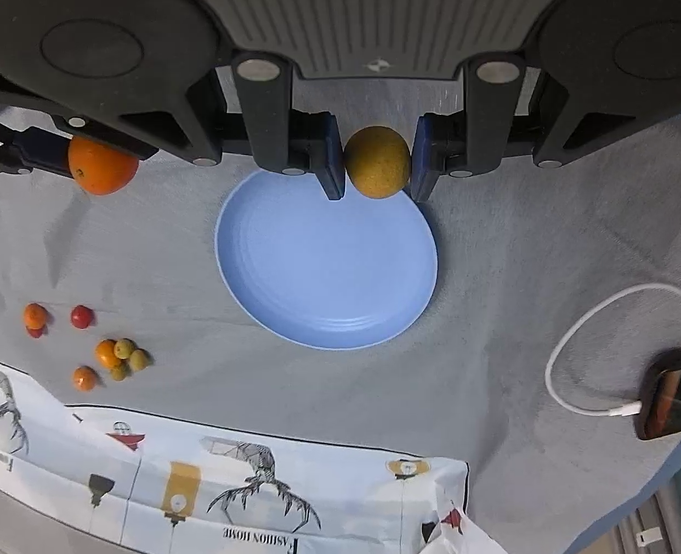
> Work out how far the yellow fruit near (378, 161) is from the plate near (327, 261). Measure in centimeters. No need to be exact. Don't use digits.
twenty-four centimetres
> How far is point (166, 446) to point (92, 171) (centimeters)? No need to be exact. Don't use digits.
fifty-nine centimetres
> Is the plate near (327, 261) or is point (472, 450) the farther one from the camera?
point (472, 450)
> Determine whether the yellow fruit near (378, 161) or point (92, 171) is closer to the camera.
the yellow fruit near (378, 161)
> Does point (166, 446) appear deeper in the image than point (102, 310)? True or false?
true
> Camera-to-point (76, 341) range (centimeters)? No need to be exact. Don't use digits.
fifty centimetres
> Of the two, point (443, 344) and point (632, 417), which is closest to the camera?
point (632, 417)
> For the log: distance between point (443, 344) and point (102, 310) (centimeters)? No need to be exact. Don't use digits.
forty-one centimetres
